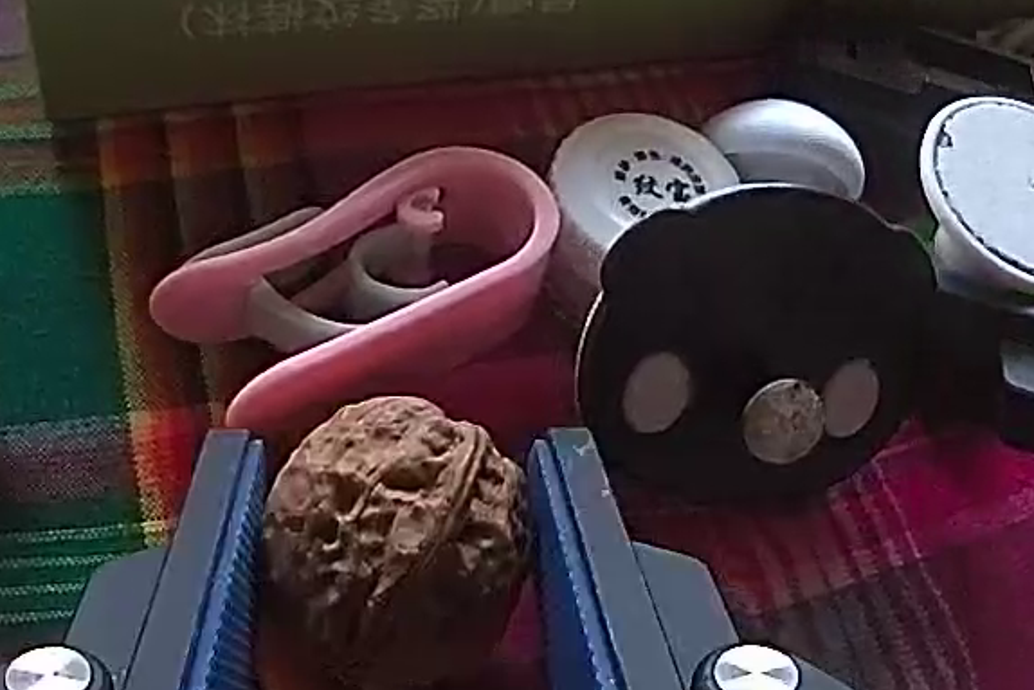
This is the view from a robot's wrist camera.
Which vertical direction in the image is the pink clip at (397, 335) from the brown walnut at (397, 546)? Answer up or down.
up

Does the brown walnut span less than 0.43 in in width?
no

